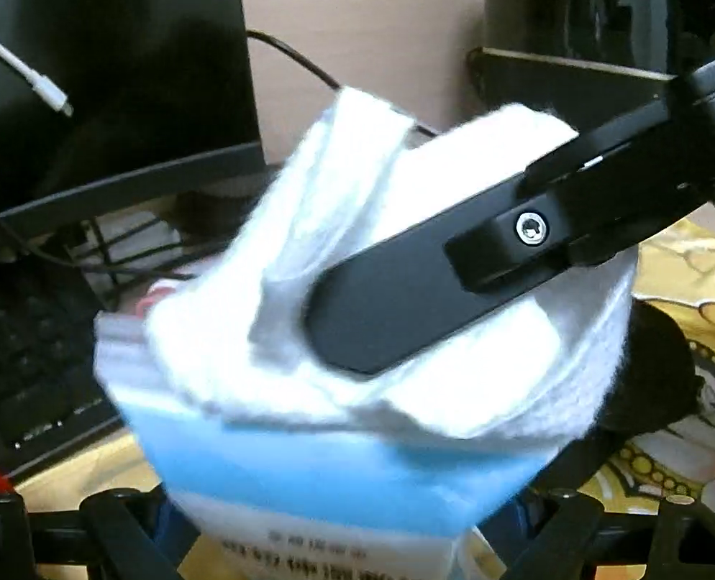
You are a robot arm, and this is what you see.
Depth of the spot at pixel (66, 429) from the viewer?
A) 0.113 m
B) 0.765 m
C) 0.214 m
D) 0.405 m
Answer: C) 0.214 m
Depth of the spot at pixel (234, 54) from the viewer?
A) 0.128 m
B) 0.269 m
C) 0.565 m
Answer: B) 0.269 m
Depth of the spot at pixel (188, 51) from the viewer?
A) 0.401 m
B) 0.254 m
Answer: B) 0.254 m
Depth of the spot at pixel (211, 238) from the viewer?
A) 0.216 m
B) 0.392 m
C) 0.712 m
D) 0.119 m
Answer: B) 0.392 m
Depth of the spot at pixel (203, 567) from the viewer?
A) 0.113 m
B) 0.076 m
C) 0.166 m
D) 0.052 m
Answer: C) 0.166 m
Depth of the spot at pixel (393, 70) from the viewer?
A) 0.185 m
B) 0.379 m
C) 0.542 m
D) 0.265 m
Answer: C) 0.542 m
